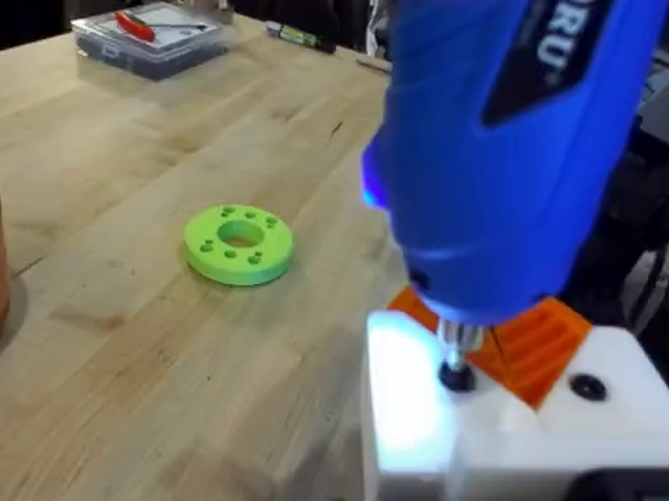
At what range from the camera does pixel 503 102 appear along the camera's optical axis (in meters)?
0.08

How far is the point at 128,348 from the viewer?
13.17 inches

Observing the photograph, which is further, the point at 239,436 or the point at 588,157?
the point at 239,436

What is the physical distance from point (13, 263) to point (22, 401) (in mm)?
125

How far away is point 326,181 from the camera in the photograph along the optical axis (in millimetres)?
557

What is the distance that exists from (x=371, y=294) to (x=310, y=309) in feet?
0.19

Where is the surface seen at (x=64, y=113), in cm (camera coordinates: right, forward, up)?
(-29.3, 55.9, 14.9)

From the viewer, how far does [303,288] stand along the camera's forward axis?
16.26 inches

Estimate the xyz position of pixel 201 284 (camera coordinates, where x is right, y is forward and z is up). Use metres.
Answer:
(-0.102, 0.393, -0.026)

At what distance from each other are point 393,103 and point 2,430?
0.29 meters

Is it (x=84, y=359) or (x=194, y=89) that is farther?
(x=194, y=89)

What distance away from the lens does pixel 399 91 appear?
9.5 centimetres

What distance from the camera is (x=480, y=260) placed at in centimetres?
10.0

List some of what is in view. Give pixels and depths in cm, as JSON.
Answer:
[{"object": "blue screwdriver", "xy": [513, 139], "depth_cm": 8.6}]

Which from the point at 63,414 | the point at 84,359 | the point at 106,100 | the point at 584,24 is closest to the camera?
the point at 584,24

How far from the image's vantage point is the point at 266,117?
2.147 ft

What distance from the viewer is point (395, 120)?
0.10 metres

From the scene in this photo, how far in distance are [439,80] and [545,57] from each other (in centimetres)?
1.7
